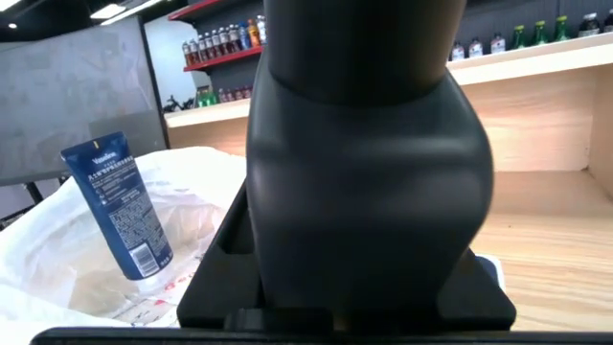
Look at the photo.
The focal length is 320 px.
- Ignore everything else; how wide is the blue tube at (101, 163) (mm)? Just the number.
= 64
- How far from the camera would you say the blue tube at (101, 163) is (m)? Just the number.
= 0.336
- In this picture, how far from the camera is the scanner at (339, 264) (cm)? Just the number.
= 5.6
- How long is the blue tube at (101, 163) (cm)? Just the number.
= 16.4
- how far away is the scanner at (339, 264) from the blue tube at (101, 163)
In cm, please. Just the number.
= 36.2
